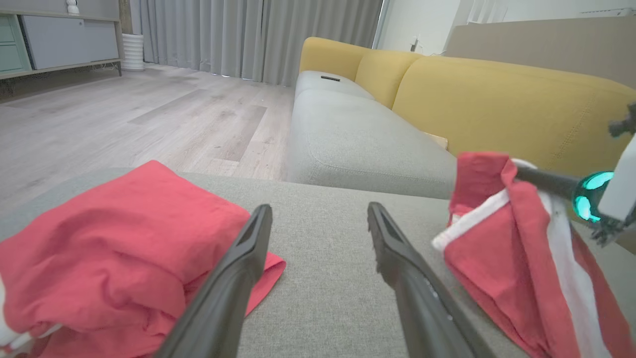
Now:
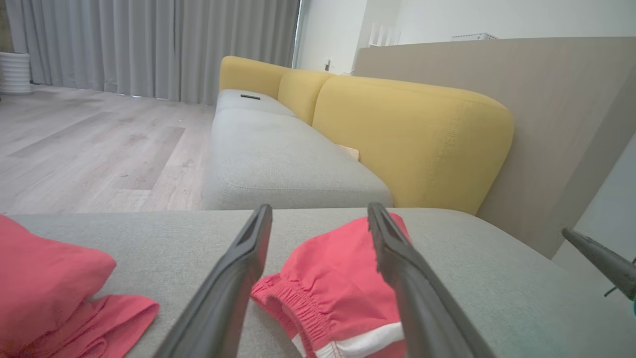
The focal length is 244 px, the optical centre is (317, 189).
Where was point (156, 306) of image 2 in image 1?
[283, 263]
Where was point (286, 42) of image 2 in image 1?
[369, 21]
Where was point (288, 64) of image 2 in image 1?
[368, 45]
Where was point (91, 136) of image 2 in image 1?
[191, 110]
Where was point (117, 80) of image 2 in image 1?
[210, 60]
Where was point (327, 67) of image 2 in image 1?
[413, 47]
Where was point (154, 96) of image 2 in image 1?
[240, 76]
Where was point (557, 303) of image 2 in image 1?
out of view
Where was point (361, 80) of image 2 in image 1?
[457, 62]
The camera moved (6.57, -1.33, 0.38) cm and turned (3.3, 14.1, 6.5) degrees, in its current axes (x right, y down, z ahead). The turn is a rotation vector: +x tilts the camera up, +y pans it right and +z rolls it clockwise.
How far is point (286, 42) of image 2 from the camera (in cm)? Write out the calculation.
Match in image 1: (369, 21)
Lens distortion: small
Without the rotation = (369, 21) rotated by (-3.3, -14.1, -6.5) degrees = (290, 42)
Parallax in x = 290 - 286 = 4 px, too small to triangulate
Depth ≈ 328.1 cm
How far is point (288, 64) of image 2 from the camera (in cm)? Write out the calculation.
Match in image 1: (368, 45)
Lens distortion: small
Without the rotation = (368, 45) rotated by (-3.3, -14.1, -6.5) degrees = (292, 64)
Parallax in x = 292 - 288 = 4 px, too small to triangulate
Depth ≈ 341.5 cm
